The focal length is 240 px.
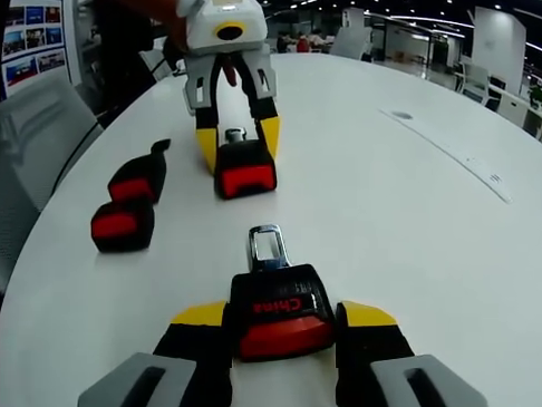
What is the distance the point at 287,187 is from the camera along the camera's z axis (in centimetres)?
22.2

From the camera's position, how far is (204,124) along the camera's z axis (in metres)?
0.219

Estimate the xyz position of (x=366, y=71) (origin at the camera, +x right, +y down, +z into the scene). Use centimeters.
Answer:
(36.6, -50.7, 75.6)

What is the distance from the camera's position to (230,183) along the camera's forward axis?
200 millimetres

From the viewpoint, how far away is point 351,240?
168 millimetres

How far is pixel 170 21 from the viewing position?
0.192 m

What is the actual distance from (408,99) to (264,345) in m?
0.606

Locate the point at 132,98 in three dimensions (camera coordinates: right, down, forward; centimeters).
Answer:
(-81.4, -61.1, 111.0)

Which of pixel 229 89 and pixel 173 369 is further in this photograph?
pixel 229 89

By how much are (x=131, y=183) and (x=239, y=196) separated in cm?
10.3

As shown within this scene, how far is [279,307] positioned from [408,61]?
6.793m

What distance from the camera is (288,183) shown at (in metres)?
0.227

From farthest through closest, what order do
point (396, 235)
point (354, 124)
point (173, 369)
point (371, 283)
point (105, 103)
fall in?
point (105, 103) → point (354, 124) → point (396, 235) → point (371, 283) → point (173, 369)

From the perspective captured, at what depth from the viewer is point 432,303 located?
0.388 feet

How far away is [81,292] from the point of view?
0.431 feet

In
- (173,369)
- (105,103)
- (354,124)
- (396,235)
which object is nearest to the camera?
(173,369)

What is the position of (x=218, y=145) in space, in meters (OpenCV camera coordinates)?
(-0.055, -0.060, 0.236)

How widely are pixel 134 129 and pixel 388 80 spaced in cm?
74.8

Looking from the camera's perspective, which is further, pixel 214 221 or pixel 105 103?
pixel 105 103

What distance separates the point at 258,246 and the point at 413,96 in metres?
0.610

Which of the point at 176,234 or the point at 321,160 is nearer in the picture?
the point at 176,234

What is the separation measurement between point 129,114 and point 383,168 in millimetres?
605

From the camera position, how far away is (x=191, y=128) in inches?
14.44
